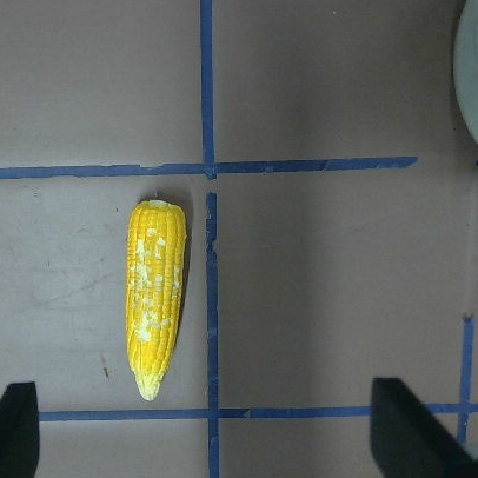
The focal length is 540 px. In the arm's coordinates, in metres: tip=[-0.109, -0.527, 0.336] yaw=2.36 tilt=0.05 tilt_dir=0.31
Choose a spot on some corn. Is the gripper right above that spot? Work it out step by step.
Corn: at (158, 221)
Where the gripper would land: (180, 211)
Gap right in the image ≈ -0.018 m
Gap up in the image ≈ -0.007 m
Image right, in the arm's axes = (cos(yaw), sin(yaw)) = (cos(2.36), sin(2.36)) = (-0.710, 0.704)
Image up, in the arm's axes = (-sin(yaw), cos(yaw)) = (-0.704, -0.710)
Move = gap right × image right + gap up × image up = -0.018 × (-0.710, 0.704) + (-0.007) × (-0.704, -0.710) = (0.018, -0.008) m
Goal = tip + move = (-0.109, -0.527) + (0.018, -0.008) = (-0.091, -0.535) m
Distance to move = √(0.018² + (-0.008)²) = 0.01970 m
Lined up (within 0.02 m)? 0.01970 < 0.02, so yes
